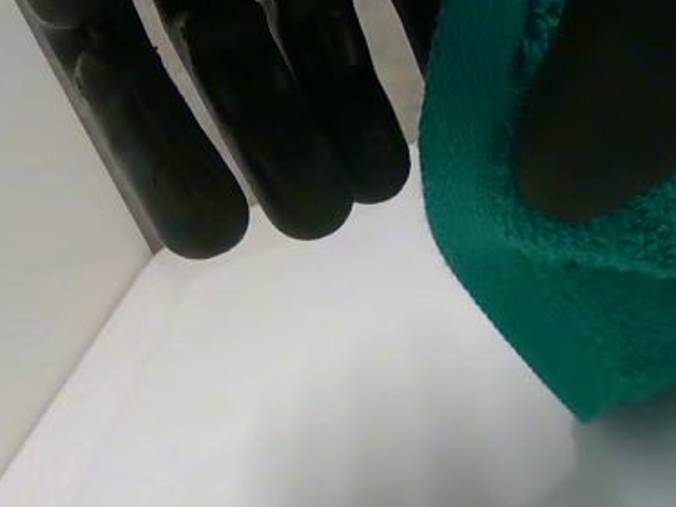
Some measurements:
I need to know which is nearer the camera, pixel column 202, row 38 or pixel column 327, row 392.
pixel column 202, row 38
For this image, determine the depth of pixel column 183, row 460. Give it in inches. Digits only.
12.4
Which sits in front relative to the camera, pixel column 347, row 98 or pixel column 475, row 402?
pixel column 347, row 98
What distance separates pixel column 71, row 366 from the camera? Give it in inches. Digits only.
19.0
Range to pixel column 584, row 435? Give it in inches. Digits only.
8.6
